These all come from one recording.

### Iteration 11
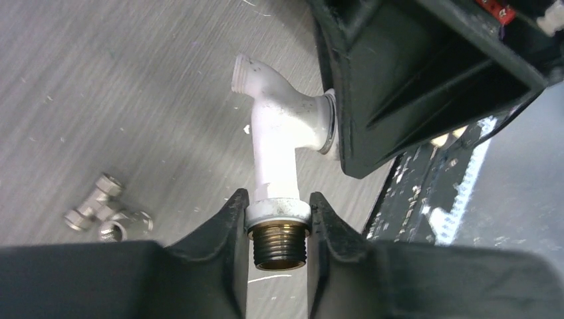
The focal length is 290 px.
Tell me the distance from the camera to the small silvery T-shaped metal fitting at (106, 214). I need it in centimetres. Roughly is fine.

approximately 26 centimetres


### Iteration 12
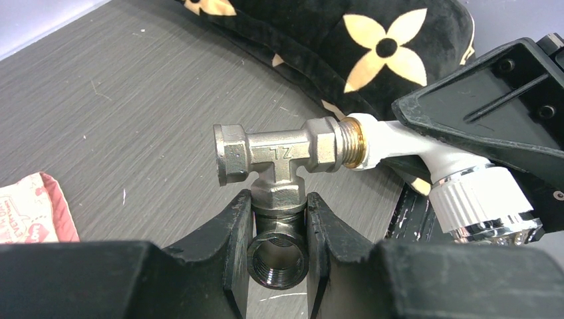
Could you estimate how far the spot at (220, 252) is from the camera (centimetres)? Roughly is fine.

approximately 7 centimetres


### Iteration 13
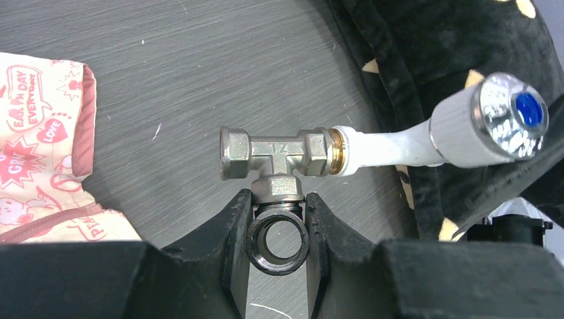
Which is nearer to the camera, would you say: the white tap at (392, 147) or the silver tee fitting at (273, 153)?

the silver tee fitting

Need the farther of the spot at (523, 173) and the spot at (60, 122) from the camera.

the spot at (60, 122)

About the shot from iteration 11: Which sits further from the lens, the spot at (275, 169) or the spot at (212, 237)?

the spot at (275, 169)

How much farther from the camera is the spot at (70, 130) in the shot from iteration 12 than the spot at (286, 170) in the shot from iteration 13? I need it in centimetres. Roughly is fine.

31 centimetres

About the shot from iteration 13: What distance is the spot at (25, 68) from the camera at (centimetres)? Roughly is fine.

approximately 30 centimetres

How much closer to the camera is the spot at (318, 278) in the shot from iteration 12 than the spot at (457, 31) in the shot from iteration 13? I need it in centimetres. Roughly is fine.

32 centimetres

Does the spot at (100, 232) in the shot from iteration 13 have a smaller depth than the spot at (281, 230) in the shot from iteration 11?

nope

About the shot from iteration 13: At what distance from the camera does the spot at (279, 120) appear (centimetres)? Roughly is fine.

approximately 44 centimetres

